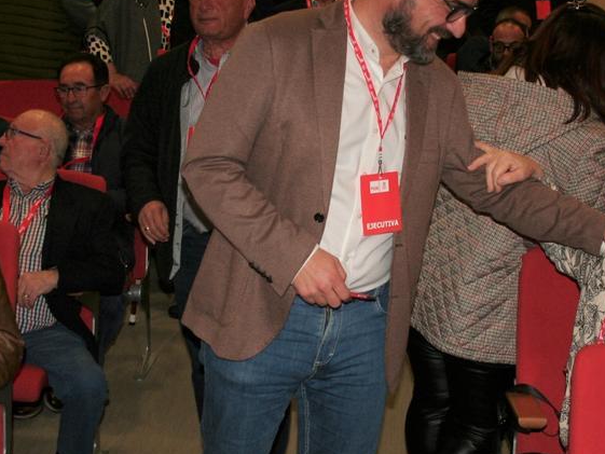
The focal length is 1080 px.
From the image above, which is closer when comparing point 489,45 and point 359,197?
point 359,197

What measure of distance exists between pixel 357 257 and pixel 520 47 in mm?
1193

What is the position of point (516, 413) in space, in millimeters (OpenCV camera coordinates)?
(492, 430, 2486)

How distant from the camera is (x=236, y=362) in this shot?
2201 millimetres

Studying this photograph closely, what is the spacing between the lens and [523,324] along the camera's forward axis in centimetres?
270

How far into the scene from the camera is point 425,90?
2.28 metres

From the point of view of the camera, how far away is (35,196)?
11.9 feet

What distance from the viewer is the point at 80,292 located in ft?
11.6

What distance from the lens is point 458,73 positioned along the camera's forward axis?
294 centimetres

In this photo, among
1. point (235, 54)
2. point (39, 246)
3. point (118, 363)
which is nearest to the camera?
point (235, 54)

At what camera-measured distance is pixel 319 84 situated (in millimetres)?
2102

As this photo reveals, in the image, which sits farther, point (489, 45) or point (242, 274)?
point (489, 45)

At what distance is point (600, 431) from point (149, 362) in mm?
2950

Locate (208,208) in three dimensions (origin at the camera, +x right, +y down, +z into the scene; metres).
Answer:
(-0.18, -0.03, 2.04)

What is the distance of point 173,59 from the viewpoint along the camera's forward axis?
3405 millimetres

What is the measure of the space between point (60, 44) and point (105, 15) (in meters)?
0.55

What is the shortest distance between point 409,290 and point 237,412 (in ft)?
1.44

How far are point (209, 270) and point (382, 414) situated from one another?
51cm

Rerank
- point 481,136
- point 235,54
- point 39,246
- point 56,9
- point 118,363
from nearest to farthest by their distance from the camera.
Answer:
point 235,54 < point 481,136 < point 39,246 < point 118,363 < point 56,9

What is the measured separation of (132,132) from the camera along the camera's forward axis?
346 centimetres

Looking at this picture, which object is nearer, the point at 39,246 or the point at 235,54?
the point at 235,54

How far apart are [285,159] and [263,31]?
26 cm

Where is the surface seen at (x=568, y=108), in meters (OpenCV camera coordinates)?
(0.66, -0.30, 2.69)
